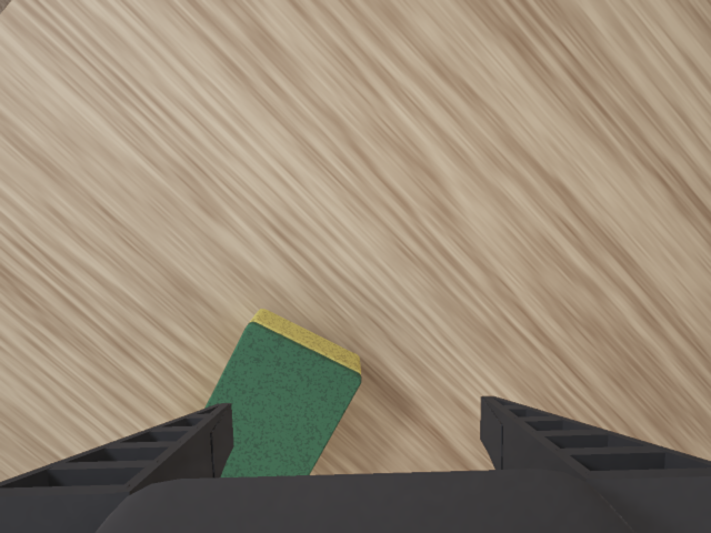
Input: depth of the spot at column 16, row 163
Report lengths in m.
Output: 0.218 metres.
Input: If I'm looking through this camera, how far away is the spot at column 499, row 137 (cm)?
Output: 22.2 centimetres.
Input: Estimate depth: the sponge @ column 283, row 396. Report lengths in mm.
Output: 209 millimetres.
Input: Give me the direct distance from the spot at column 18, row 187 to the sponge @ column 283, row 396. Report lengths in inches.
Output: 7.0 inches.
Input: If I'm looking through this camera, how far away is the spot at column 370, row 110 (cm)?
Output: 21.8 centimetres.
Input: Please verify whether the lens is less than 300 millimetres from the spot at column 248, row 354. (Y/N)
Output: Y.
